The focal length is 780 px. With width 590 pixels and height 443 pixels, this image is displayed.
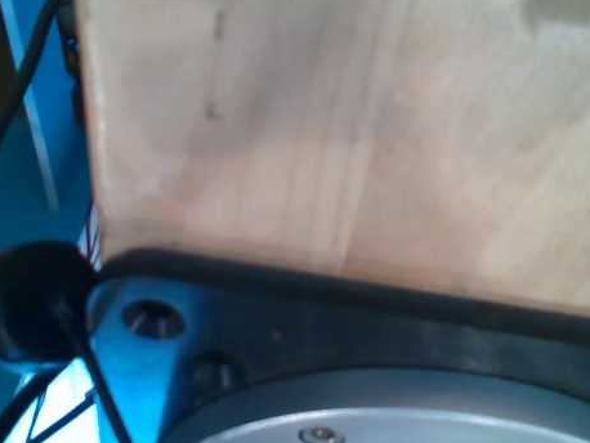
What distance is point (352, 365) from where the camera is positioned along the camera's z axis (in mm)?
140

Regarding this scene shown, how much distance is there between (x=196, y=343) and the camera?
5.56 inches

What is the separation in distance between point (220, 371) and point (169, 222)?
3.4 cm

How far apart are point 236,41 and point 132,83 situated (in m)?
0.017

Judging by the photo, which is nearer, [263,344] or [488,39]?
[488,39]

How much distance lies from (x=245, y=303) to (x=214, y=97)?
0.127ft

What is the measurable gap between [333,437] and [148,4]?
8.5cm

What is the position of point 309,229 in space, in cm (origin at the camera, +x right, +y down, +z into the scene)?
(0.2, 0.1, 12.6)

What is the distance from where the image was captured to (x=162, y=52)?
0.346 feet

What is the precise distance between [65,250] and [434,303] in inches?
2.74

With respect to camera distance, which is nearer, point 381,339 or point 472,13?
point 472,13

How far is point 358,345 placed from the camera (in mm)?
137

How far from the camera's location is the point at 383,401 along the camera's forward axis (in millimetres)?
136

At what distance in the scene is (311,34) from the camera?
10.2 cm

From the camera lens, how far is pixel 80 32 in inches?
4.16

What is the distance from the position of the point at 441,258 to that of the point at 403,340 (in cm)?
1.7

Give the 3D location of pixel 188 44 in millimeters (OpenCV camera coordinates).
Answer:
(-14, -24, 104)

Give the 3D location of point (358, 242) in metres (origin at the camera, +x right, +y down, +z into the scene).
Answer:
(0.010, 0.003, 0.127)

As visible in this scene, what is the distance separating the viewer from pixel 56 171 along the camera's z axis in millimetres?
1096

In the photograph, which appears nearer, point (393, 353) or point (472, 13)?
point (472, 13)

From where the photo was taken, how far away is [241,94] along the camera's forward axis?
109 mm
